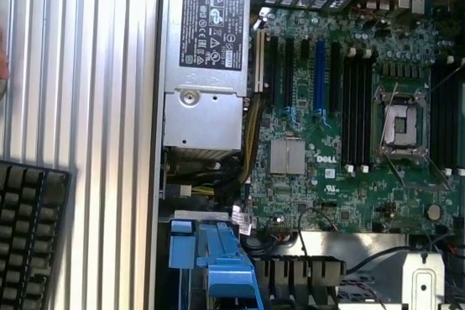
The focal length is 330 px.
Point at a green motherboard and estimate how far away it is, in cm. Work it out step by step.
Pixel: (373, 198)
Edge pixels: (353, 232), (365, 15)
Size in the image = sqrt((365 - 353)^2 + (232 - 15)^2) = 217 px
Real size ≈ 28.1 cm
Depth = focal length * real size / size in the image = 330 * 28.1 / 217 = 42.7 cm
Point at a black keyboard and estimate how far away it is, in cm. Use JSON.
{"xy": [6, 210], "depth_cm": 37.1}
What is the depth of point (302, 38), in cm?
42.0
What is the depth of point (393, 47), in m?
0.431
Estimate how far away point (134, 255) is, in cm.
42.0
